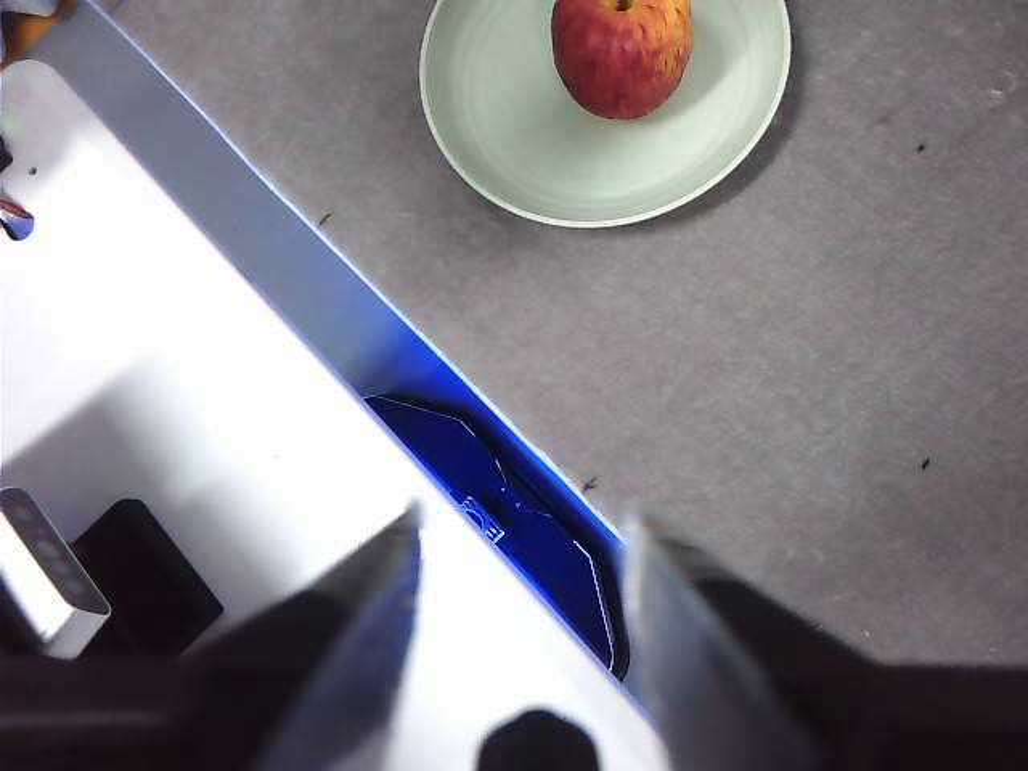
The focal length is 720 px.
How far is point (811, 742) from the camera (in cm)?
6.9
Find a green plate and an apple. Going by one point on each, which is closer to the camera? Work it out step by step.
Green plate: pixel (558, 164), depth ≈ 41.3 cm
Apple: pixel (622, 52), depth ≈ 34.7 cm
Depths: 34.7 < 41.3
Answer: apple
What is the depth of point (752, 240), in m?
0.389
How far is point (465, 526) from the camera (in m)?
0.381
